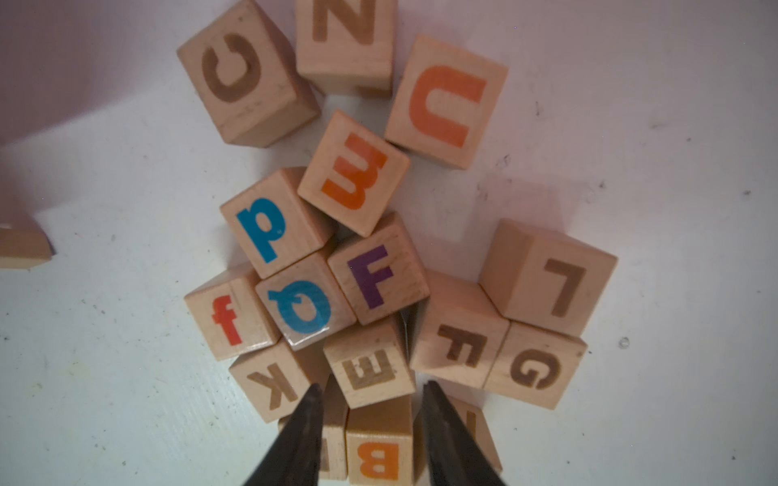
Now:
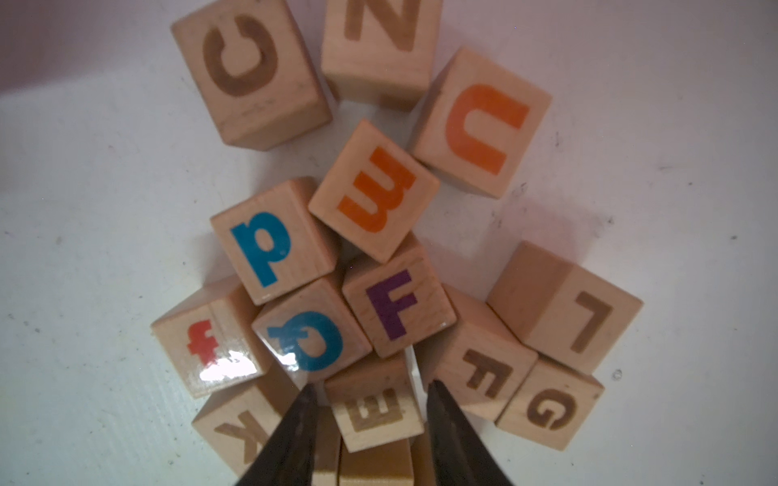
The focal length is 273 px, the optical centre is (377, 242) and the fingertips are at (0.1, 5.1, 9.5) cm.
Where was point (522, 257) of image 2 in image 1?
[505, 229]
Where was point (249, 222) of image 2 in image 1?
[250, 207]
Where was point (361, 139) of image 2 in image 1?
[336, 127]
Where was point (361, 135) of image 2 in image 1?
[336, 124]
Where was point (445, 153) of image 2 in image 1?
[412, 132]
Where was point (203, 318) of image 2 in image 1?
[224, 294]
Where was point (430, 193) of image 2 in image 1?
[402, 170]
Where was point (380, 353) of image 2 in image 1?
[361, 320]
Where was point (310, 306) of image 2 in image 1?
[304, 276]
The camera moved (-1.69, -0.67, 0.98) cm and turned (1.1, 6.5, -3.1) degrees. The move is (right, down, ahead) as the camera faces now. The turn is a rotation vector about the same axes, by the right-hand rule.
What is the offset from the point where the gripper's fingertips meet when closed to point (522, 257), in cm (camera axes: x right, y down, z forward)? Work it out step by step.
Same point in image 1: (505, 229)
Lens distortion: small
Corrected for the turn = (505, 229) rotated by (-1.1, -6.5, 3.1) degrees = (469, 241)
Shift in x = 469 - 522 = -53 px
Pixels from centre = 469 - 377 = 92 px
Depth = (focal length * move right - pixels from centre * move ahead) / shift = (273 * (-1.69) - 92 * 0.98) / (-53) = (-461.37 - 90.16) / (-53) = -551.53 / (-53) = 10.4 cm
Right of the camera = (x - centre x) * depth / focal length = (522 - 377) * 10.4 / 273 = 5.5 cm
Down from the camera = (y - centre y) * depth / focal length = (257 - 242) * 10.4 / 273 = 0.6 cm
From the fingertips = (right, down, depth) - fingertips = (5.5, 0.6, 10.4) - (0.1, 5.1, 9.5) = (5.4, -4.5, 0.9) cm
Is that point where the fingertips would close? no
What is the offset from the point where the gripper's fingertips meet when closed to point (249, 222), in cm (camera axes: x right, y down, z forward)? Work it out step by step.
Same point in image 1: (250, 207)
Lens distortion: small
Corrected for the turn = (250, 207) rotated by (-1.1, -6.5, 3.1) degrees = (213, 202)
Shift in x = 213 - 249 = -36 px
Pixels from centre = 213 - 377 = -164 px
Depth = (focal length * move right - pixels from centre * move ahead) / shift = (273 * (-1.69) - (-164) * 0.98) / (-36) = (-461.37 - (-160.72)) / (-36) = -300.65 / (-36) = 8.4 cm
Right of the camera = (x - centre x) * depth / focal length = (249 - 377) * 8.4 / 273 = -3.9 cm
Down from the camera = (y - centre y) * depth / focal length = (222 - 242) * 8.4 / 273 = -0.6 cm
From the fingertips = (right, down, depth) - fingertips = (-3.9, -0.6, 8.4) - (0.1, 5.1, 9.5) = (-4.0, -5.7, -1.1) cm
Is that point where the fingertips would close? no
